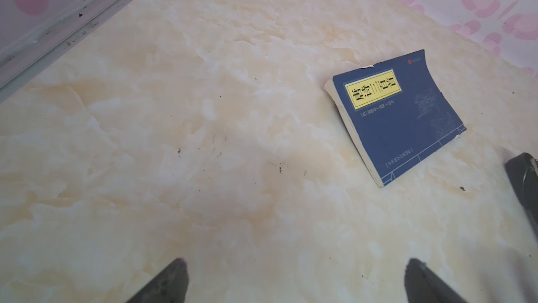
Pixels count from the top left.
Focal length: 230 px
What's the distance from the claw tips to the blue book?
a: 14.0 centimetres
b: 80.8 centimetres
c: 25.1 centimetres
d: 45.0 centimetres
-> c
